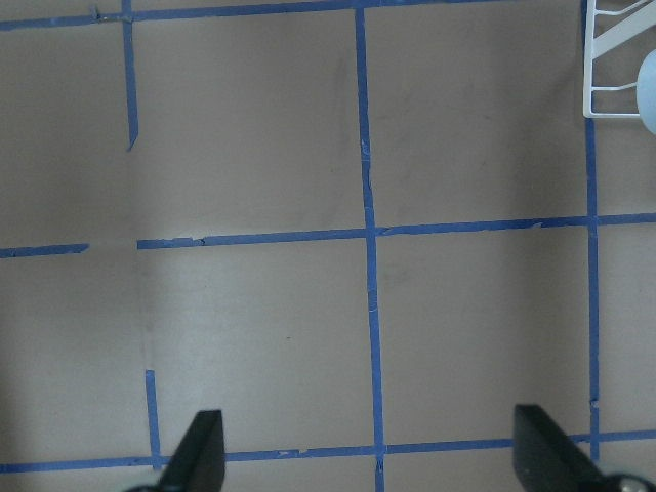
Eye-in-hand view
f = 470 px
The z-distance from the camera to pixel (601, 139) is 49.9 centimetres.
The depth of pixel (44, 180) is 50.1 centimetres.
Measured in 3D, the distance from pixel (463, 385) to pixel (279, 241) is 25.4 centimetres.
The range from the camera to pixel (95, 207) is 50.3 centimetres.
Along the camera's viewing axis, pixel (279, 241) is 50.5 centimetres out.
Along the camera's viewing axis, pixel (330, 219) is 50.4 centimetres out.
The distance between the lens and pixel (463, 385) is 51.4 centimetres.
